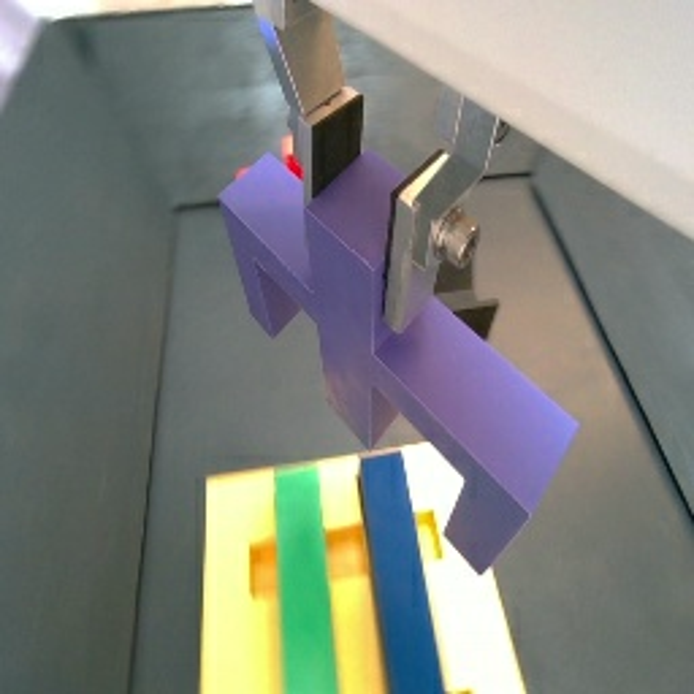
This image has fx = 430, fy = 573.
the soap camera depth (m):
Not in frame.
yellow board position in the image:
(239, 611)
green bar pixel:
(315, 584)
